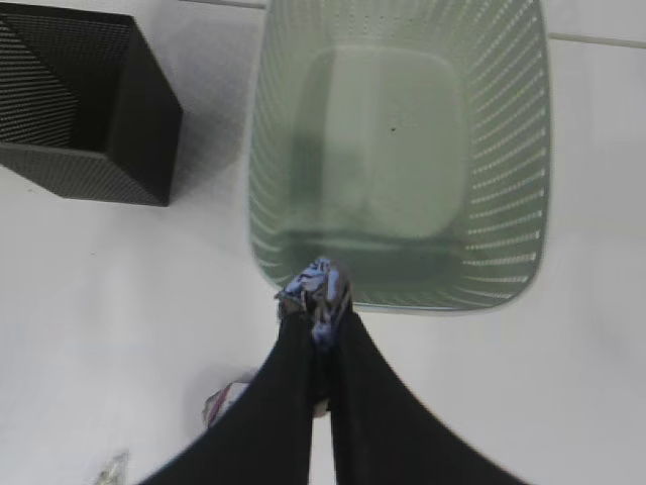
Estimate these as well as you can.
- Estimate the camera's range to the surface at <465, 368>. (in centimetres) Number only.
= 32.0
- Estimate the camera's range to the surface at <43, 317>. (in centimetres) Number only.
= 31.4
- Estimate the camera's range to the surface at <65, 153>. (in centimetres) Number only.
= 23.5
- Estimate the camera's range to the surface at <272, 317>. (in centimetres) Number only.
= 32.0
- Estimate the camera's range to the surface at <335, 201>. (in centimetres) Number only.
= 33.8
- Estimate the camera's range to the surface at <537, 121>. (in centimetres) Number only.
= 27.1
